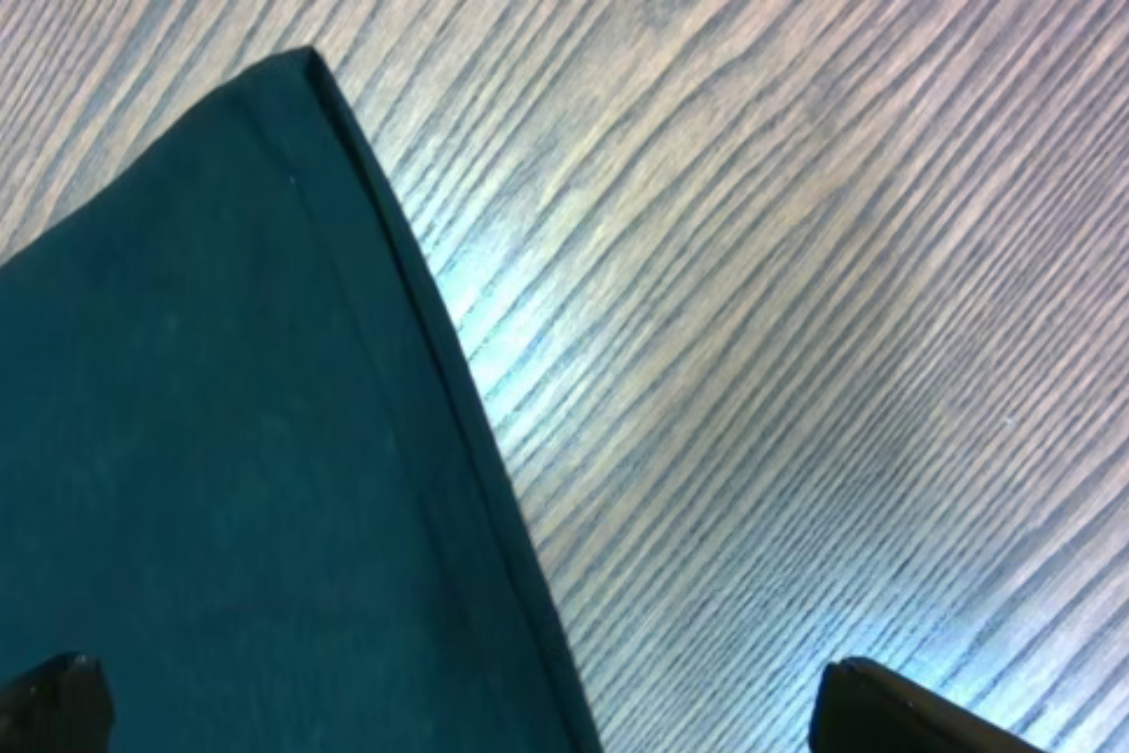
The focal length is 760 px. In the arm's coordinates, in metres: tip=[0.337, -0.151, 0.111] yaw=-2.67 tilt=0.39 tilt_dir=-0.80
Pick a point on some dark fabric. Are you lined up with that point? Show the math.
Dark fabric: at (157, 475)
Going straight down, the gripper lands at: (514, 519)
Gap right in the image ≈ -0.105 m
Gap up in the image ≈ 0.011 m
Image right, in the arm's axes = (cos(yaw), sin(yaw)) = (cos(-2.67), sin(-2.67)) = (-0.891, -0.454)
Image up, in the arm's axes = (-sin(yaw), cos(yaw)) = (0.454, -0.891)
Move = gap right * image right + gap up * image up = -0.105 * (-0.891, -0.454) + 0.011 * (0.454, -0.891) = (0.099, 0.038) m
Goal = tip + move = (0.337, -0.151) + (0.099, 0.038) = (0.436, -0.113) m
Distance to move = sqrt(0.099^2 + 0.038^2) = 0.106 m
Lined up (within 0.02 m)? 0.106 >= 0.02, so no
